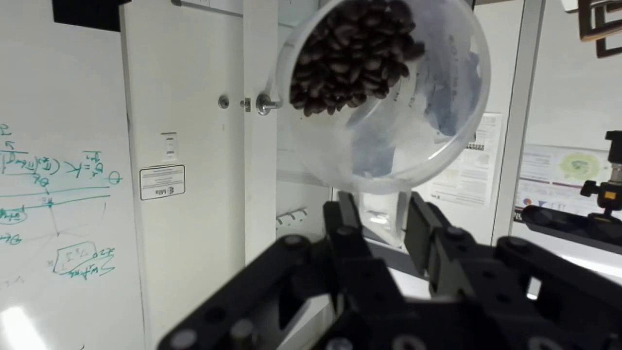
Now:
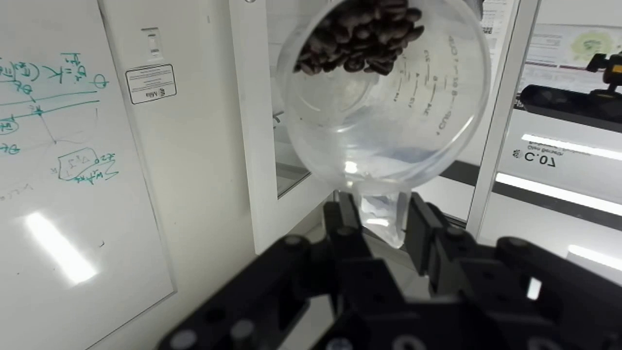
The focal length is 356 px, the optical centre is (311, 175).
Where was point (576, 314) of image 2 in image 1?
on the gripper
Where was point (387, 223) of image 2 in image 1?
moved
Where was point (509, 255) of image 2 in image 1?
on the gripper
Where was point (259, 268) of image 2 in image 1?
on the gripper
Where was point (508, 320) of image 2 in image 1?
on the gripper
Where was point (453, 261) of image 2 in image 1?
on the gripper
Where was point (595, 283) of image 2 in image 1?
on the gripper
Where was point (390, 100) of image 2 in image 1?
hidden
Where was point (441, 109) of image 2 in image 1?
hidden
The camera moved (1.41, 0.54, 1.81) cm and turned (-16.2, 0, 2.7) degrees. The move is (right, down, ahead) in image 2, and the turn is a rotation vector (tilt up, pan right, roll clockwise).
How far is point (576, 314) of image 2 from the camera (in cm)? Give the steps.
Same point in image 1: it moves with the camera, so can't triangulate
Depth ≈ 10.0 cm
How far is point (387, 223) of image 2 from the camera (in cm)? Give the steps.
Same point in image 1: it moved, so can't triangulate
Depth ≈ 19.3 cm
